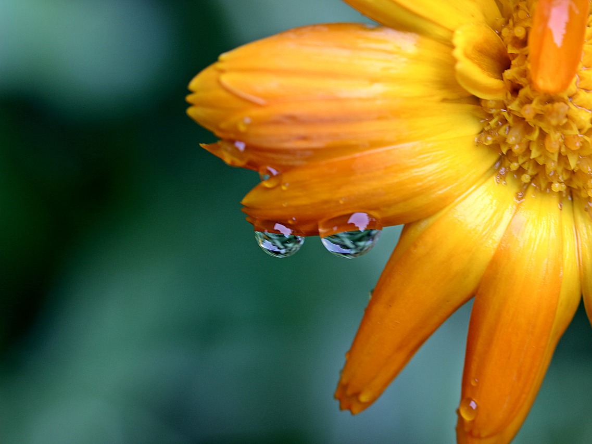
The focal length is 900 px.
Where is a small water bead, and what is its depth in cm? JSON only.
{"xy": [350, 234], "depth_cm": 7.4}
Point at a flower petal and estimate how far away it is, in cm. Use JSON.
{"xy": [325, 89], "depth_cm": 6.8}
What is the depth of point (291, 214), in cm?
7.1
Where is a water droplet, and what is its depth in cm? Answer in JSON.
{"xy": [349, 223], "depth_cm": 7.3}
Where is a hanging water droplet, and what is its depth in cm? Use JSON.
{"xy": [351, 242], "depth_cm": 7.5}
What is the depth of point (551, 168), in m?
0.08
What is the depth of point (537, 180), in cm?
8.3
